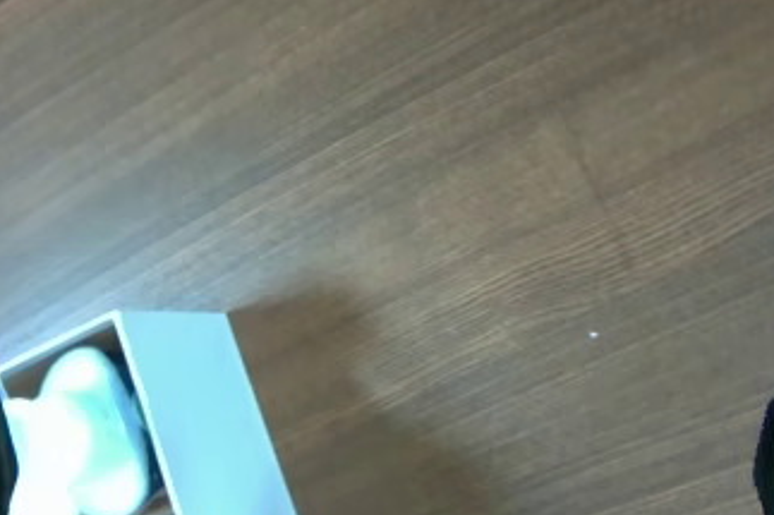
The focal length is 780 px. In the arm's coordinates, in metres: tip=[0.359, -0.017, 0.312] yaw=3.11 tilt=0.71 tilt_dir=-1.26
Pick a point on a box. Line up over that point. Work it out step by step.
Box: at (176, 350)
Where the gripper would land: (582, 358)
Offset right in the picture ~ -0.196 m
Offset up in the picture ~ 0.002 m
Picture right, in the arm's axes = (cos(yaw), sin(yaw)) = (cos(3.11), sin(3.11)) = (-1.000, 0.032)
Picture up, in the arm's axes = (-sin(yaw), cos(yaw)) = (-0.032, -1.000)
Move = offset right * picture right + offset up * picture up = -0.196 * (-1.000, 0.032) + 0.002 * (-0.032, -1.000) = (0.196, -0.008) m
New position = tip + move = (0.359, -0.017) + (0.196, -0.008) = (0.555, -0.025) m
Length of the move = sqrt(0.196**2 + (-0.008)**2) = 0.196 m
Lined up before the move (within 0.02 m)? 0.196 >= 0.02, so no
